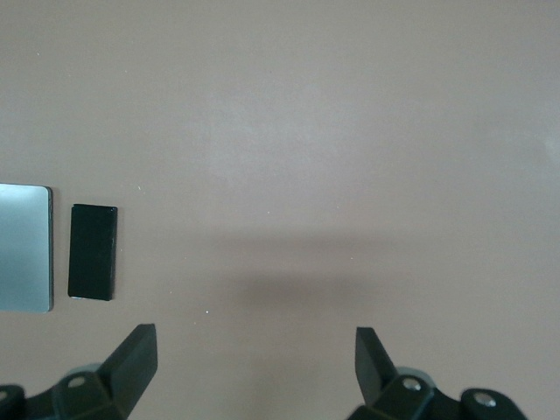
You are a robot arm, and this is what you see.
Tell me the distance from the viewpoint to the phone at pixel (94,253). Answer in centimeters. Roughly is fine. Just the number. 55
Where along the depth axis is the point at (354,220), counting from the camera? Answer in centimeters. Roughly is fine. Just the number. 56
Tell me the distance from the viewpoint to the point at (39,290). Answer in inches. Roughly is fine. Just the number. 22
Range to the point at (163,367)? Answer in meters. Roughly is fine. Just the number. 0.58
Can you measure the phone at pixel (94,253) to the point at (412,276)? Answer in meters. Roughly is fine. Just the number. 0.53
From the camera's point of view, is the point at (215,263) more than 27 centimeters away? yes
